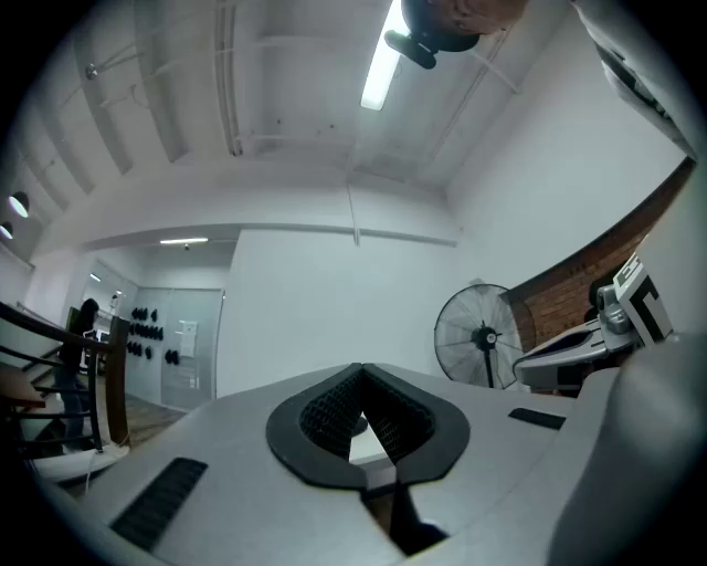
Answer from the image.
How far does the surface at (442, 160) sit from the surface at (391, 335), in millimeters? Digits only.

2505

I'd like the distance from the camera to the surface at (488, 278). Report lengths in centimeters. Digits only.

161.1

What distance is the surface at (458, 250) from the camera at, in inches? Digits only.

77.8

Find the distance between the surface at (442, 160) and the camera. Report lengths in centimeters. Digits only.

198.4

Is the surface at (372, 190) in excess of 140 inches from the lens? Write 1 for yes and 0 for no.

0

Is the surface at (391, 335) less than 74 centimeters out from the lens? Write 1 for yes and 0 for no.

0

